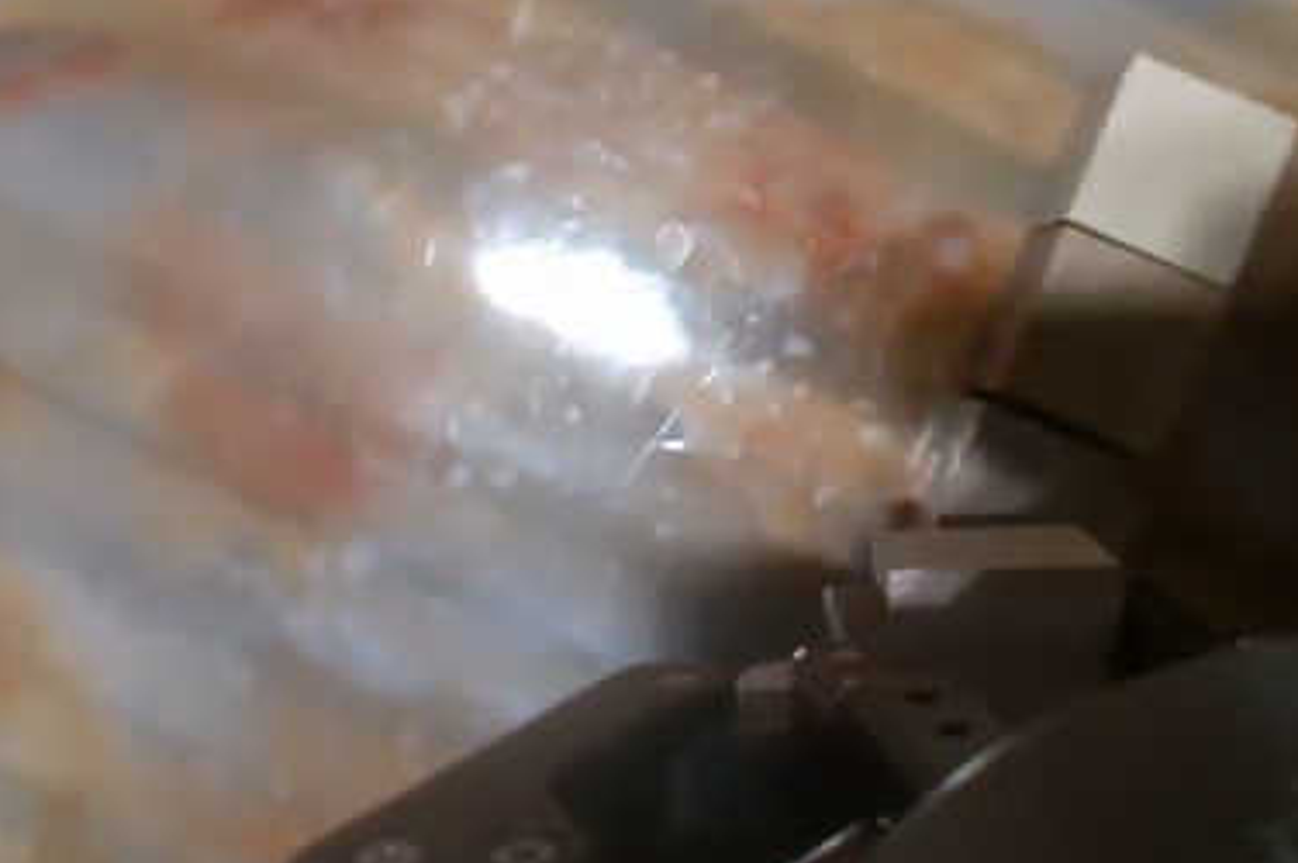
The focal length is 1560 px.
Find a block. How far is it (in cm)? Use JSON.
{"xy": [1189, 146], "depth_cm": 25.5}
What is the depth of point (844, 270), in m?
0.28
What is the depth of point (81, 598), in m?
0.28
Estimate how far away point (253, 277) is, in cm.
28.4
